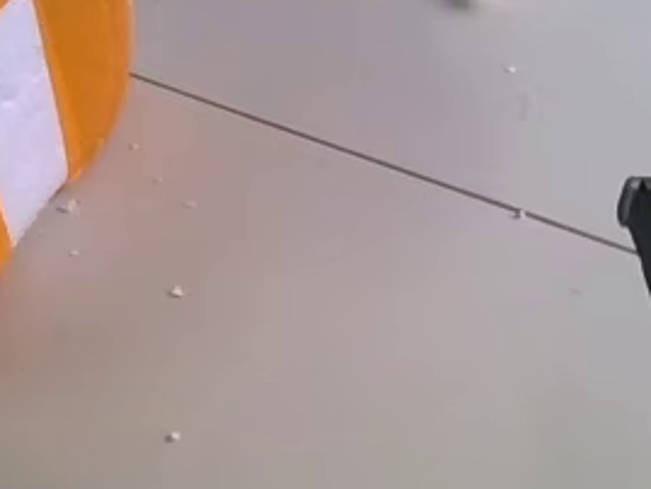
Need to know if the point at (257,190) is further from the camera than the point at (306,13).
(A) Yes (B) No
B
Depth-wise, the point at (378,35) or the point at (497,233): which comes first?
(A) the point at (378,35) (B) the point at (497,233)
B
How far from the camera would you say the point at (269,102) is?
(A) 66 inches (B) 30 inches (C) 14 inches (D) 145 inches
C
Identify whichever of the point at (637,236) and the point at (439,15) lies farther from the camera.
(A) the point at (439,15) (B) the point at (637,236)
A
